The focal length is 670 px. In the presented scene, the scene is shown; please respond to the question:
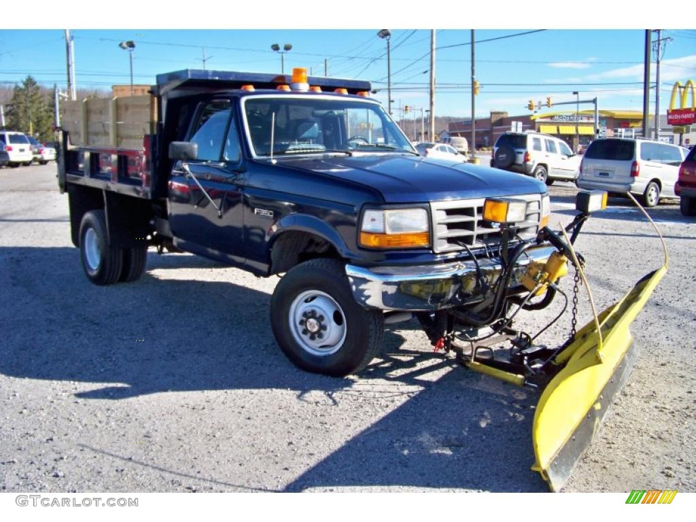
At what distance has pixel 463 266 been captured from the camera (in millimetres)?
4320

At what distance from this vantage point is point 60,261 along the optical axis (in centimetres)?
902

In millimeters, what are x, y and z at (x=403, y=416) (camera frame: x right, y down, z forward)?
(337, 948, 4086)

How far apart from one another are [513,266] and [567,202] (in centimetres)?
1397

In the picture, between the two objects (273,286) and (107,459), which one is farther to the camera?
(273,286)

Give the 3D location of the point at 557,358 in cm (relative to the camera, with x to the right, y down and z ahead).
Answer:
(131, 61, 419)

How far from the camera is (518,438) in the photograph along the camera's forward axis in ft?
12.5

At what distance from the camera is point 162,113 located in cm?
632

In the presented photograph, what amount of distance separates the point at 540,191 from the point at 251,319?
9.23ft

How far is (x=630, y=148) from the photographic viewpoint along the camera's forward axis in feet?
55.2

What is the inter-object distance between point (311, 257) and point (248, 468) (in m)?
1.95

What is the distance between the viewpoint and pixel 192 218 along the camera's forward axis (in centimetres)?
593

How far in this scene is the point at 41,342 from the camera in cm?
554

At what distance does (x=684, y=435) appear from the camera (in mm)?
3828

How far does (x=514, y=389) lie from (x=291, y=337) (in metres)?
1.58

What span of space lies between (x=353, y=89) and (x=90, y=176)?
3184 millimetres

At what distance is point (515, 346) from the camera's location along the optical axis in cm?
457

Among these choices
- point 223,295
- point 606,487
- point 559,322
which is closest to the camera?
point 606,487

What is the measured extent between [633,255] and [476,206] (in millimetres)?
5713

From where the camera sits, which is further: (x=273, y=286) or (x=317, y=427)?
(x=273, y=286)

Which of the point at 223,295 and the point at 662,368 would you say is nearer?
the point at 662,368

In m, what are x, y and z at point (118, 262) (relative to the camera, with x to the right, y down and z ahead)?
(-2.51, 0.02, 7.35)

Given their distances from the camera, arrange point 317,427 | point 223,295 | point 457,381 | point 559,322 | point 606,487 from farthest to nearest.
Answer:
point 223,295 → point 559,322 → point 457,381 → point 317,427 → point 606,487
